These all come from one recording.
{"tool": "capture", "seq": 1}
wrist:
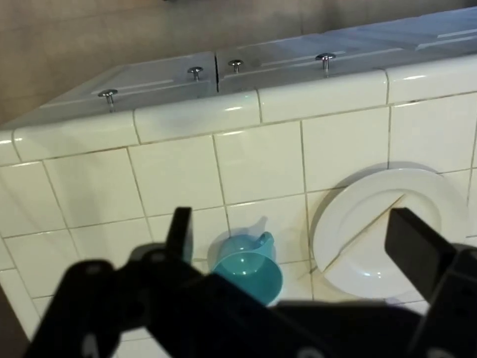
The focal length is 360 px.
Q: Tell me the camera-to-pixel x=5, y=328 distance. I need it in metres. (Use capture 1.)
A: Approx. 1.363 meters
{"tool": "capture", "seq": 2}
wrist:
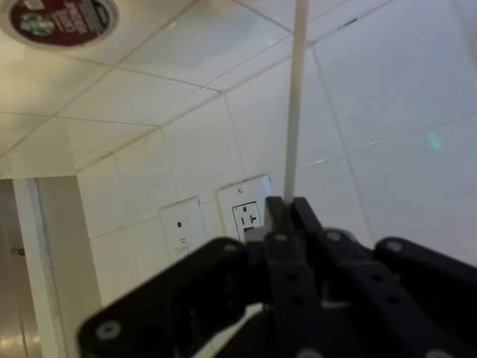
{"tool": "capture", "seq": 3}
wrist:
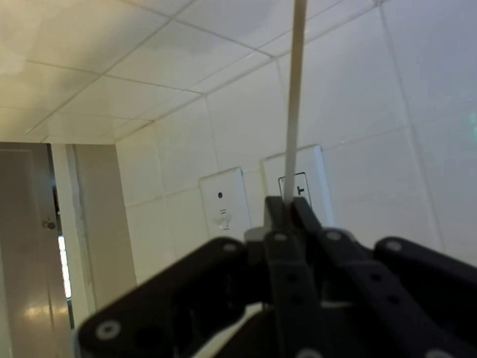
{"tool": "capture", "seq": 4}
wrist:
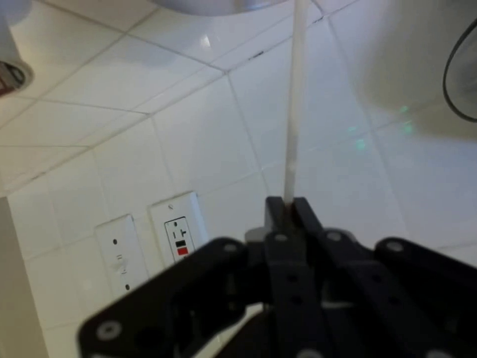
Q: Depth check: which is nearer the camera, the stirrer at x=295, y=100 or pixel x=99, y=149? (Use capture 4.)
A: The stirrer at x=295, y=100
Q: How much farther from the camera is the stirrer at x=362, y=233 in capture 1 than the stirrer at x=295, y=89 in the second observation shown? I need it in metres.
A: 0.356 meters
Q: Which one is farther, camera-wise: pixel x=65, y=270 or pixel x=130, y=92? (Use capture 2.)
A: Pixel x=65, y=270
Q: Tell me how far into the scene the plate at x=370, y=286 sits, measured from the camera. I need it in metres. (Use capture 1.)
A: Approx. 0.548 meters
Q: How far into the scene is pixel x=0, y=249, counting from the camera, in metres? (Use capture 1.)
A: Approx. 0.509 meters
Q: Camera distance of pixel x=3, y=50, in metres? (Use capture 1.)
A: Approx. 1.292 meters
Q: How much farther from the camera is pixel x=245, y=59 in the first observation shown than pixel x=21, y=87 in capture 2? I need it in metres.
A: 0.495 meters
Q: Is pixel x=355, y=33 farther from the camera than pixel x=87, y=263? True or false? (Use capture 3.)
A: False
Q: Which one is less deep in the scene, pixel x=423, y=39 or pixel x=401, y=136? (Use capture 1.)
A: Pixel x=401, y=136
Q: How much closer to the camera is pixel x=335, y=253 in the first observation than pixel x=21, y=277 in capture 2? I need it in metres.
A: 2.358 meters
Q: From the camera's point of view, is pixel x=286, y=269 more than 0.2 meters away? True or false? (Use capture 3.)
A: False
